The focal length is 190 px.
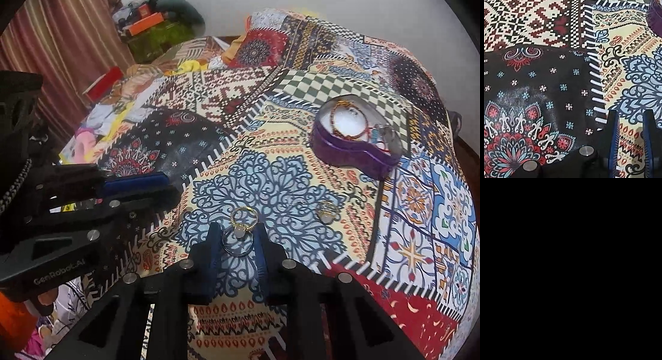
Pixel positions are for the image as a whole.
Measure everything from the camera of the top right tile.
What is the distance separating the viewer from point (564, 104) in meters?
0.16

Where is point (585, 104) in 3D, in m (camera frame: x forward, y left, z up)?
(0.166, -0.011, -0.014)

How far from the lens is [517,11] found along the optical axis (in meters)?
0.24

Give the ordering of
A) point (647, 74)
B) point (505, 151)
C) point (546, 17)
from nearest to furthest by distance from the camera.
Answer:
1. point (505, 151)
2. point (647, 74)
3. point (546, 17)

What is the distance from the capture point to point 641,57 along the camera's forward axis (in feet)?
0.58

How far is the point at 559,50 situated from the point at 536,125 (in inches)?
3.46

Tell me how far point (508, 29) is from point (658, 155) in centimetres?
21.6

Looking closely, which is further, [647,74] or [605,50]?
[605,50]

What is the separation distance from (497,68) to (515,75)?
2.5cm

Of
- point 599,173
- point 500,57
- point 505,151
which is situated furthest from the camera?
point 500,57

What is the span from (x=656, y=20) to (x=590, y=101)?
12.9cm

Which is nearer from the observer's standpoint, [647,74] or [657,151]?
[657,151]

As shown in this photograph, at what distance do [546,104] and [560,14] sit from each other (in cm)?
13.7

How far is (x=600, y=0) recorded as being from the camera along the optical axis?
24.1cm

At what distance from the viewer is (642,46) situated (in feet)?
0.61

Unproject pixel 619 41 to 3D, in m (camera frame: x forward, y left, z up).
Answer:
(0.197, -0.050, 0.052)

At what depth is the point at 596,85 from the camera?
0.18m

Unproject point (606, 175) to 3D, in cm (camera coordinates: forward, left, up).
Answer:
(7.2, -1.2, -3.7)

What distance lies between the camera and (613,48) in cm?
19.5

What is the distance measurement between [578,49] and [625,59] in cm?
5.4

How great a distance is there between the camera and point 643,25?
8.45 inches

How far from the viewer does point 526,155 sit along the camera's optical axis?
0.14m

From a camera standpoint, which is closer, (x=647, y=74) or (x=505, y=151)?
(x=505, y=151)
